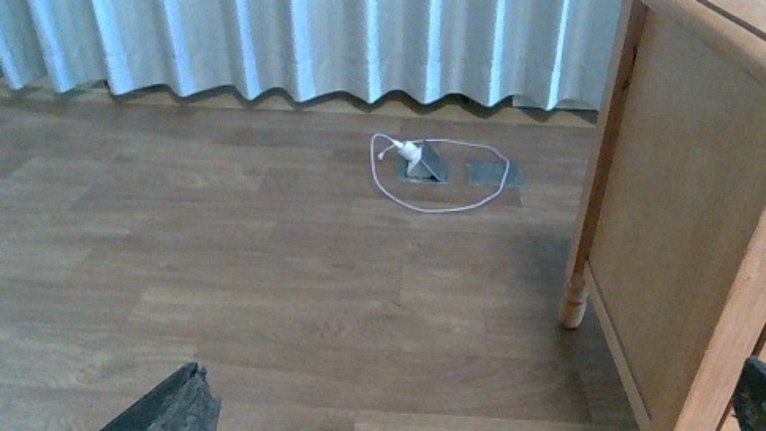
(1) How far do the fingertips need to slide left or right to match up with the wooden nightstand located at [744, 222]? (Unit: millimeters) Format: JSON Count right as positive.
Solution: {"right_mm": 228}
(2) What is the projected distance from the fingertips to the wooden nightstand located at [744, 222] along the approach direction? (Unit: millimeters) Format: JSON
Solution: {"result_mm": 316}
